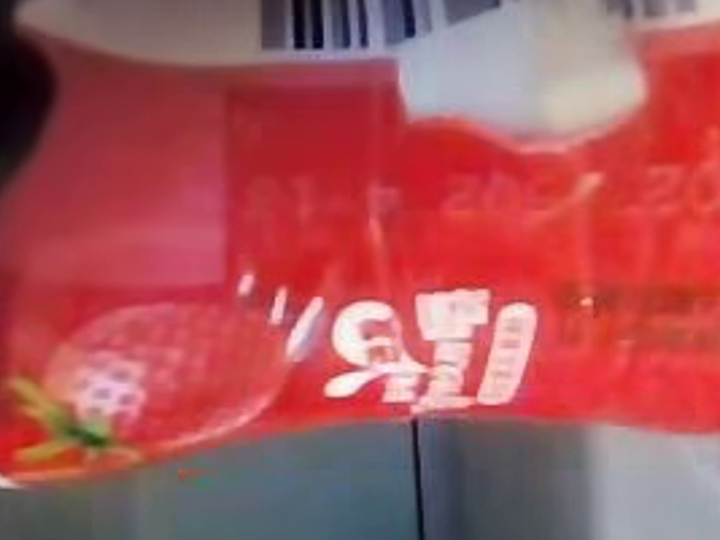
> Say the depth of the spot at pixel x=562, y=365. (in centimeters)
The depth is 10 centimeters.
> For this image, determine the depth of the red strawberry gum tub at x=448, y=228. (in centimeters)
10 centimeters, roughly.
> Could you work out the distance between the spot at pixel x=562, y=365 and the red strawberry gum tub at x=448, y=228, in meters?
About 0.02 meters.
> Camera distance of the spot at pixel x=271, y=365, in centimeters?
9 centimeters or so.
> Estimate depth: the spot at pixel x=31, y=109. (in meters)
Maybe 0.06 meters.
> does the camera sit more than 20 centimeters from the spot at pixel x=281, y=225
no
